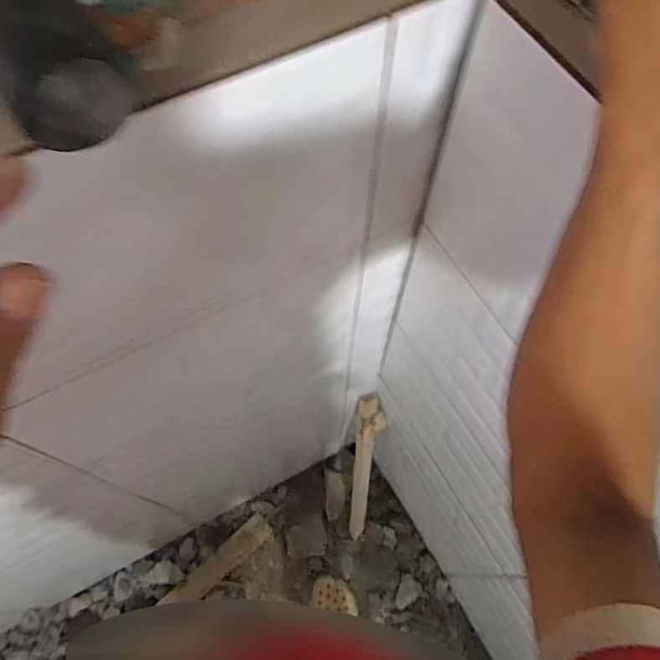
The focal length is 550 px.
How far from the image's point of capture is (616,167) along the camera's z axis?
0.817 feet

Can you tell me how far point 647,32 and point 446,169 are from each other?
11.41 inches

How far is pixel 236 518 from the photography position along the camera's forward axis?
1.465 meters

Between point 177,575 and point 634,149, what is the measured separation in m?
1.439

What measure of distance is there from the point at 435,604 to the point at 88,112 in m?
1.412

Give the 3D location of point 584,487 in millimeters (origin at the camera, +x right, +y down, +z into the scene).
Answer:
(134, 83, 287)

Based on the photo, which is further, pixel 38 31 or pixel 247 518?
pixel 247 518

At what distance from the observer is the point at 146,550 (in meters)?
1.406

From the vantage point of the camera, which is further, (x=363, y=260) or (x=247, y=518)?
(x=247, y=518)

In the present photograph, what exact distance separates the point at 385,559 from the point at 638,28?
55.29 inches

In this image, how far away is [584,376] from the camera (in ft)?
0.935

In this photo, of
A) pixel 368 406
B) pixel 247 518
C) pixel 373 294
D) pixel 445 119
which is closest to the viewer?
pixel 445 119

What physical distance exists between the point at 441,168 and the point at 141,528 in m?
1.242

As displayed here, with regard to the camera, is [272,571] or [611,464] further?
[272,571]

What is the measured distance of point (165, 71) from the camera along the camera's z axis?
0.303 m

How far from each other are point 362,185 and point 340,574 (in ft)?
3.883

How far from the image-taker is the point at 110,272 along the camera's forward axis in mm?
434

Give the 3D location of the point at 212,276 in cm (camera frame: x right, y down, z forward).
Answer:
(-10.7, -4.8, 49.9)

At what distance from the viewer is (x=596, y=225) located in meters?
0.267

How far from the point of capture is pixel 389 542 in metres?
1.441

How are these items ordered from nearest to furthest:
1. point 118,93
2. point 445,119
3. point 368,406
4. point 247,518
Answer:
point 118,93 < point 445,119 < point 368,406 < point 247,518

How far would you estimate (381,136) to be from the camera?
440mm

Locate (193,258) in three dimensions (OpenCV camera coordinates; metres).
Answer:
(-0.118, -0.062, 0.472)
